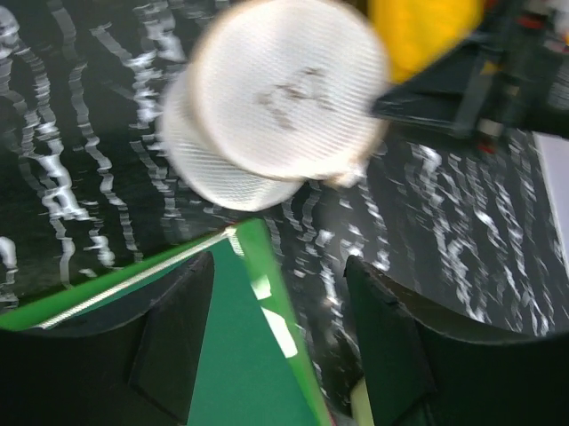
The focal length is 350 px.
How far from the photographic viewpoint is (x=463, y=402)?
6.0cm

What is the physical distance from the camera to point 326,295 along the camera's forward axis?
40.6 centimetres

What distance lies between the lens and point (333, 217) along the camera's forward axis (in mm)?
417

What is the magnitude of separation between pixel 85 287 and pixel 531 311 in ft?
2.09

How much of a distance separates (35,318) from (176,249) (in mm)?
119

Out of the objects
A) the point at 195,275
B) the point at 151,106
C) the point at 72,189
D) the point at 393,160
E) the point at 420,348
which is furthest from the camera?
the point at 393,160

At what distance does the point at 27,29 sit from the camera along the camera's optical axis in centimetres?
30.1

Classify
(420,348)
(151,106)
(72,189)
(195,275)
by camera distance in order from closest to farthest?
(420,348), (195,275), (72,189), (151,106)

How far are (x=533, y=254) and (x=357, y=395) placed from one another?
15.87 inches

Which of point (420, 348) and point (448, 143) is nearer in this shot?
point (420, 348)

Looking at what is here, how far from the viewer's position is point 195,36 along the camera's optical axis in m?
0.36

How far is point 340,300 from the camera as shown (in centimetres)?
41.4

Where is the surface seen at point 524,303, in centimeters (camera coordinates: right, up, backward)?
(38.8, -14.1, -55.6)

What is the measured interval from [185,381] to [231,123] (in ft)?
0.62

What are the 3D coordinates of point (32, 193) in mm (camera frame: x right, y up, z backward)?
(-218, 19, -294)

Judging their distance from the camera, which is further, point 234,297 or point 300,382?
point 300,382

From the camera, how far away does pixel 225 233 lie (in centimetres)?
34.6

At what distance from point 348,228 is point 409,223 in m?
0.10

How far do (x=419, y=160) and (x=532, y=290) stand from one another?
1.026ft

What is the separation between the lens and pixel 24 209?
291mm

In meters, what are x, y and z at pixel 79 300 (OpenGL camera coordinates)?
(-0.162, -0.066, -0.270)

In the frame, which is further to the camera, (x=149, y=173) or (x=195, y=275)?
(x=149, y=173)

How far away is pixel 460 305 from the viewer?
0.50 metres
